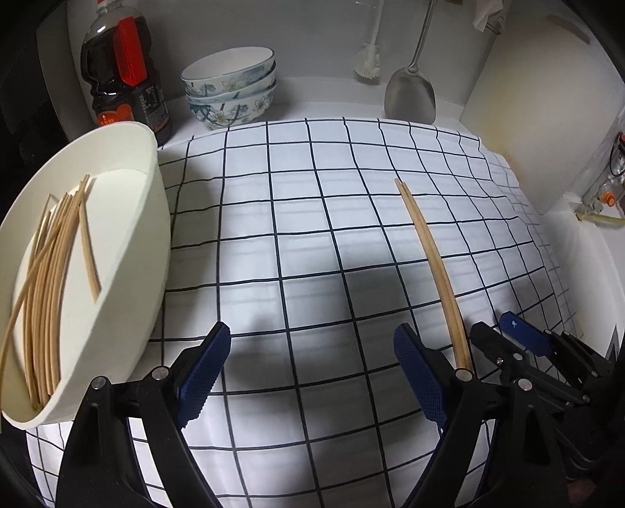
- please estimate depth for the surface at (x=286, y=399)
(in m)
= 0.134
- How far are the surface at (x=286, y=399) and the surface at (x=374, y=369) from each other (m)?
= 0.062
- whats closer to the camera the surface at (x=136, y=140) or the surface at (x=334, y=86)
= surface at (x=136, y=140)
